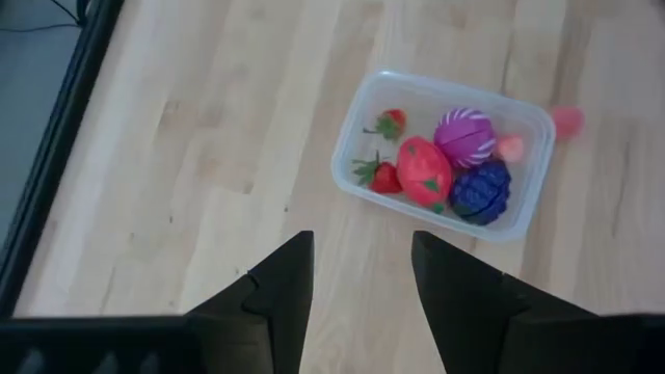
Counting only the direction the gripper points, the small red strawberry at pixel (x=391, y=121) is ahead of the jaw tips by 24 cm.
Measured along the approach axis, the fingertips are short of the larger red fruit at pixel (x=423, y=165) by 19 cm.
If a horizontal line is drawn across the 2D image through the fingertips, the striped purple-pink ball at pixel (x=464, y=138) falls above it.
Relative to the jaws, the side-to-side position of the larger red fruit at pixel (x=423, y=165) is 7 cm right.
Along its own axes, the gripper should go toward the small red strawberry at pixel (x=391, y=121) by 4 cm right and 1 cm up.
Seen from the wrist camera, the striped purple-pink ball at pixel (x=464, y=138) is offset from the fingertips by 10 cm right.
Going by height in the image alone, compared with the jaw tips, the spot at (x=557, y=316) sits lower.
